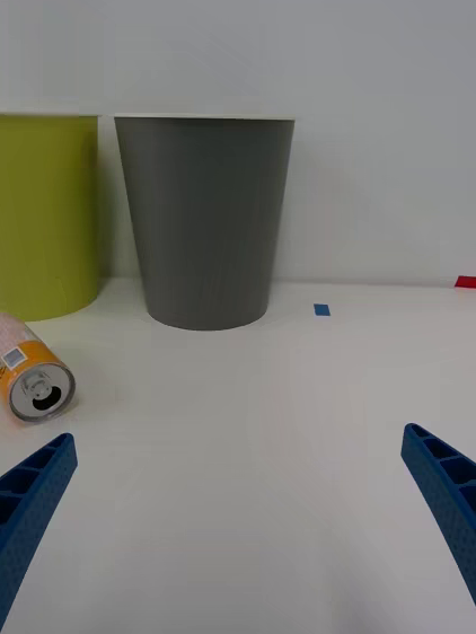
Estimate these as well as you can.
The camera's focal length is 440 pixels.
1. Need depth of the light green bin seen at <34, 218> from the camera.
Roughly 47.4 centimeters.
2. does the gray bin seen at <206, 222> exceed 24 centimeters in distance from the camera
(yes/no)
yes
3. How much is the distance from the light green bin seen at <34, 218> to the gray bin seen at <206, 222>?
Around 18.9 centimeters, point to point.
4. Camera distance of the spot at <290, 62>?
Maybe 55.4 centimeters.
